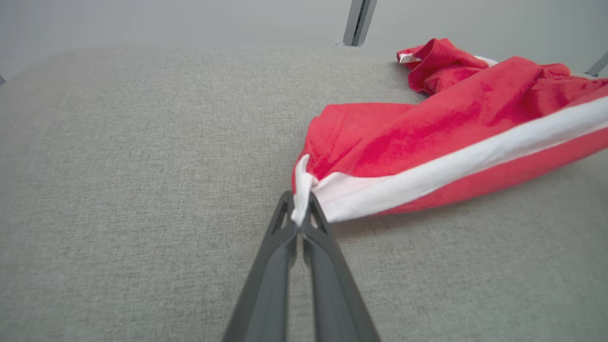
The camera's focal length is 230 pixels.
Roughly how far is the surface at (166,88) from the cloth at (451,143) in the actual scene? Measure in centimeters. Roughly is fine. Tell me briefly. distance from the surface at (166,88) to the cloth at (451,143) is roughly 26 centimeters
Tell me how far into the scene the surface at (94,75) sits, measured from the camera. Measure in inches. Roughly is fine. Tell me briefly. The z-distance from the camera to the surface at (94,75) is 9 inches.
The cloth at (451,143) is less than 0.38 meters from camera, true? Yes
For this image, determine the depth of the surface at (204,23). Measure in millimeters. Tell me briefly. The range from the camera to the surface at (204,23) is 559 millimeters.
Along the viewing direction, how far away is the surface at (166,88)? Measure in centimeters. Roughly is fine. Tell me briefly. The surface at (166,88) appears at a camera distance of 23 centimeters.
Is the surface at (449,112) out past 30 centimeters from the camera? No
